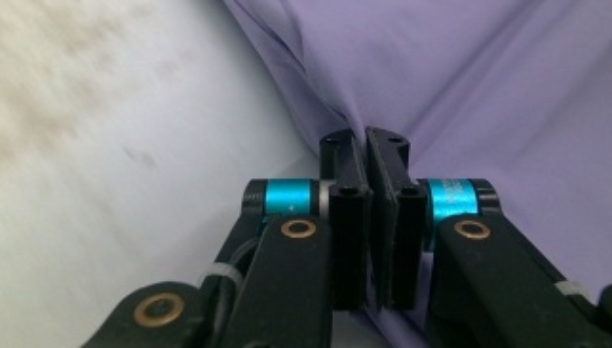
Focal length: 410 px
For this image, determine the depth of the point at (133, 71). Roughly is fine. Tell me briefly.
Maybe 0.12 meters.
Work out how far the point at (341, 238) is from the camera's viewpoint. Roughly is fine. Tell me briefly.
0.08 meters or so.
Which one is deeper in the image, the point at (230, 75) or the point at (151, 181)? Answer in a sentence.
I'd go with the point at (230, 75).
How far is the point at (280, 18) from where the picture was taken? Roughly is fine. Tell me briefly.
0.12 meters or so.
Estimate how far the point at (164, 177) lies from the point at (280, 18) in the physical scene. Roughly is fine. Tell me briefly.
Straight line: 0.06 meters.
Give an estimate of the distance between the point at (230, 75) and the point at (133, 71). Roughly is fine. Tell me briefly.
Around 0.03 meters, point to point.
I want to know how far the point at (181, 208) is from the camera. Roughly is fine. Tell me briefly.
Maybe 0.10 meters.
